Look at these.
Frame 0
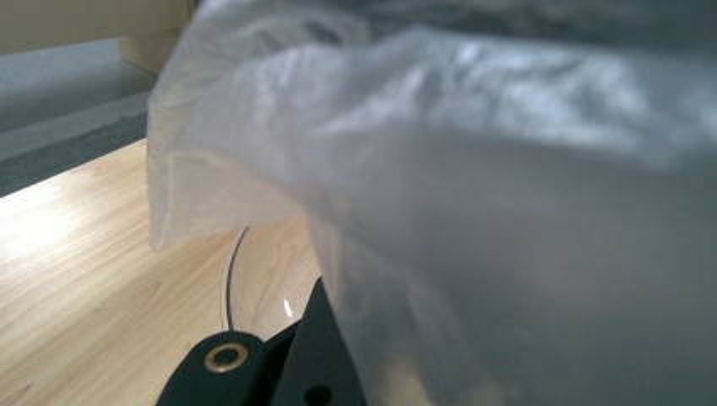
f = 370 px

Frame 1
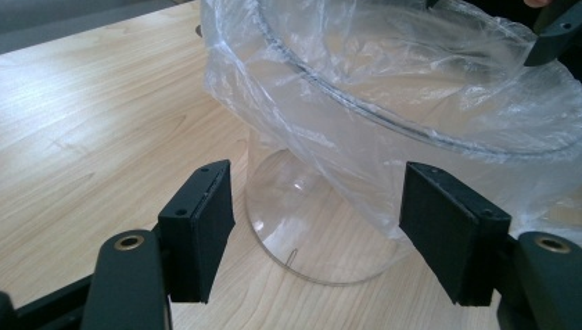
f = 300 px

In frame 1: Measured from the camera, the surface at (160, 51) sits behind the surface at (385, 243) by 0.11 m.
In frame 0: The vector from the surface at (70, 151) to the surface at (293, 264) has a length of 1.45 m.
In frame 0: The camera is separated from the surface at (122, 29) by 1.47 m.
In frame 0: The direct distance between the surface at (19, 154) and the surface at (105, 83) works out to 0.62 m.
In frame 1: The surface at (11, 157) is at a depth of 0.23 m.
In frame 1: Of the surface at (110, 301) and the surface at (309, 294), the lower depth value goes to the surface at (110, 301).
